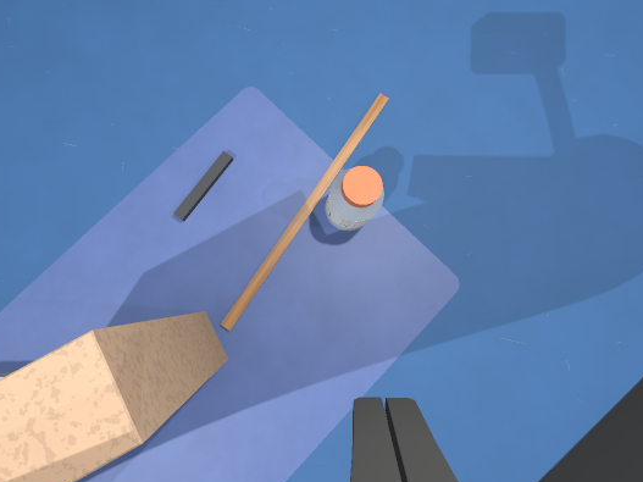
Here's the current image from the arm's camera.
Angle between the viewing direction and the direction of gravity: 8 degrees
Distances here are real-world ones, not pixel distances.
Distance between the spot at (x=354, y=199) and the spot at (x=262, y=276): 5 inches
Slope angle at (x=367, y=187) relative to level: 0 degrees
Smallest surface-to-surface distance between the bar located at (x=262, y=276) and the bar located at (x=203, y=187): 3 inches
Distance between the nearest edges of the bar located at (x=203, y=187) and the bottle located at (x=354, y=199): 4 inches
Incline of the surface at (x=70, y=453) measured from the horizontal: 0 degrees
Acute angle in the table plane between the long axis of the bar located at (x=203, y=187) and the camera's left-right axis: 54 degrees
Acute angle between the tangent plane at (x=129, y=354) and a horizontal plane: 90 degrees
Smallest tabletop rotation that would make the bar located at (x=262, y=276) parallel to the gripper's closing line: 57 degrees
